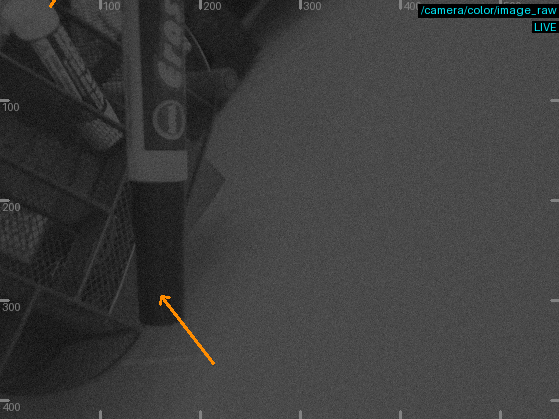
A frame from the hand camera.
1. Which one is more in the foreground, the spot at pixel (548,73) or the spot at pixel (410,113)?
the spot at pixel (548,73)
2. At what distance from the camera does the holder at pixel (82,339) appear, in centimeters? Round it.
29 cm
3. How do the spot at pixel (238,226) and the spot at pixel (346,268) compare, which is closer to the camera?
the spot at pixel (346,268)
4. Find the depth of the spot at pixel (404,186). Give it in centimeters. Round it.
32 cm
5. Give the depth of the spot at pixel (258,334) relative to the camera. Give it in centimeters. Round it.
32 cm
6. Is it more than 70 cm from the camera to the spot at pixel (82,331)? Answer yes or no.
no
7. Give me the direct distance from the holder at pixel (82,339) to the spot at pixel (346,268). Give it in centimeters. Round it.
15 cm
